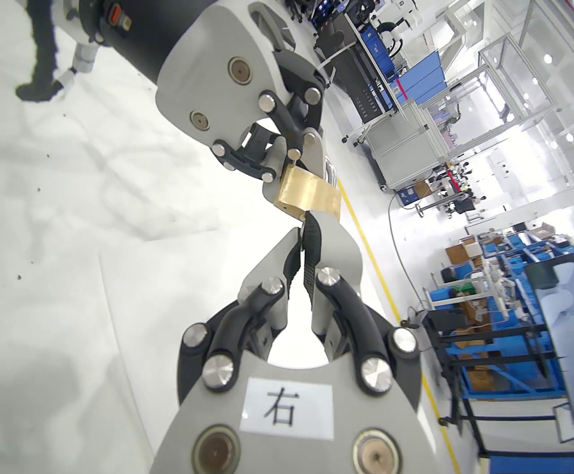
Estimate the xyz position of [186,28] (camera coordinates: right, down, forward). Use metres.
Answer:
(-0.049, -0.092, 0.096)

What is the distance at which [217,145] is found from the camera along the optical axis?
132mm

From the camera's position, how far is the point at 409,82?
18.527 feet

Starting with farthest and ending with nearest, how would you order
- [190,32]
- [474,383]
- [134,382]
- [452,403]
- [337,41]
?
[337,41] > [474,383] > [452,403] > [134,382] > [190,32]

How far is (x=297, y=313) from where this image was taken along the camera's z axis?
11.38 inches

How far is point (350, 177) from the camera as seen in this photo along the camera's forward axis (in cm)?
239.8

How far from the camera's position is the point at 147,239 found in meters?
0.205

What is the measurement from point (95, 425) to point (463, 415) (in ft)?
10.697

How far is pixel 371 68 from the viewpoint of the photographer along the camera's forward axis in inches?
98.22

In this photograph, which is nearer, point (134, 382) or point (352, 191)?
point (134, 382)

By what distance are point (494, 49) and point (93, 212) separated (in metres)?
3.863

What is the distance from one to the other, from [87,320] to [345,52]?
3.498 m

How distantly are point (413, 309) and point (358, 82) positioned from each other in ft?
8.881

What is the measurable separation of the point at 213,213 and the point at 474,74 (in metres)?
3.269

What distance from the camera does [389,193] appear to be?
10.151 feet

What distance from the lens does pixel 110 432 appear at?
134 mm

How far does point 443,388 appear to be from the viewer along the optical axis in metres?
1.984

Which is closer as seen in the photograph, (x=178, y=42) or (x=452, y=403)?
(x=178, y=42)

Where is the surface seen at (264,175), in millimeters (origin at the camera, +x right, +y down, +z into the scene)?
(-16, -31, 140)

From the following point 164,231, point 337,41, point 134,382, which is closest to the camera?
point 134,382

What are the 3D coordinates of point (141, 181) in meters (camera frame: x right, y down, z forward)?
(-0.158, -0.044, 0.221)

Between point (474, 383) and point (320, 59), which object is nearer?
point (474, 383)

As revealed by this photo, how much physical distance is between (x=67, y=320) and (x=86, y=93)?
23.4 centimetres
